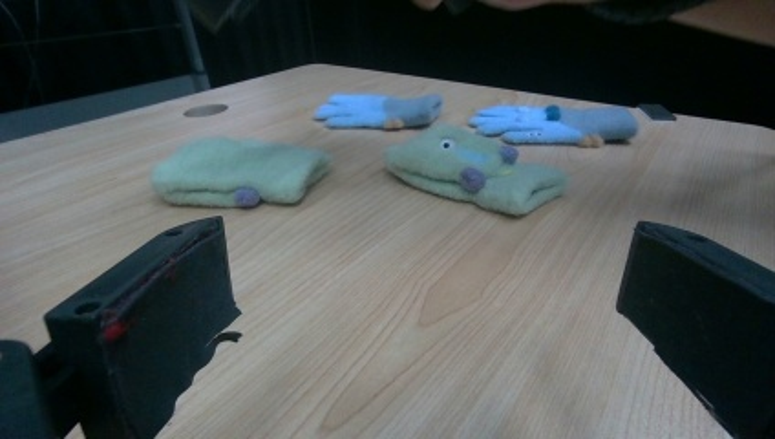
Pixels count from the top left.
[request] Which direction, right or left, would you tug the green mitten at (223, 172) to get it nearer the middle of the image?
[reply] right
[request] After mirroring the image top-to-bottom, is the green mitten on the right or left side?
[reply] left
[request] Suppose you list the objects from nearest to farthest relative to the camera. Is the blue glove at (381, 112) listed later than the green mitten?
[reply] yes
[request] Judging sizes from this photo as if everything were the same distance away, would you overestimate or underestimate the size of the blue glove relative to the green plush toy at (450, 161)?
[reply] underestimate
